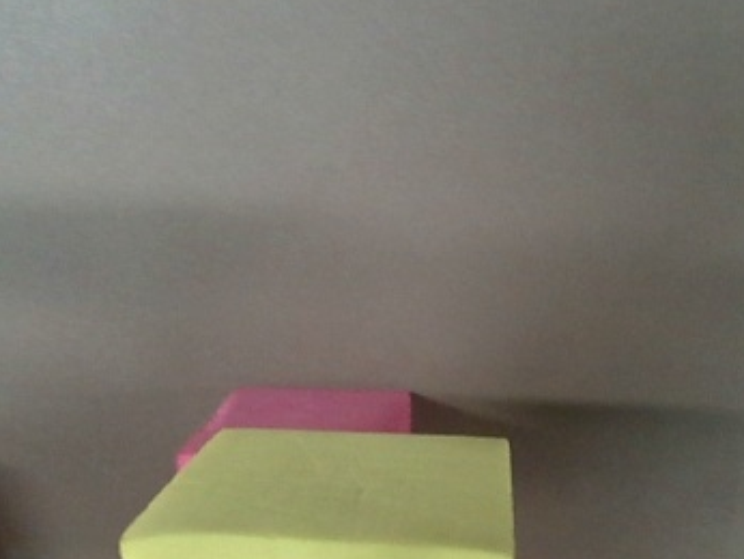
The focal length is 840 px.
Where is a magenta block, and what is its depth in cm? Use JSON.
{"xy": [254, 407], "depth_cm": 26.2}
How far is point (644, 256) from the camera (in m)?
0.258
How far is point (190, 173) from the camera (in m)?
0.266
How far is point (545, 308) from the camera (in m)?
0.265
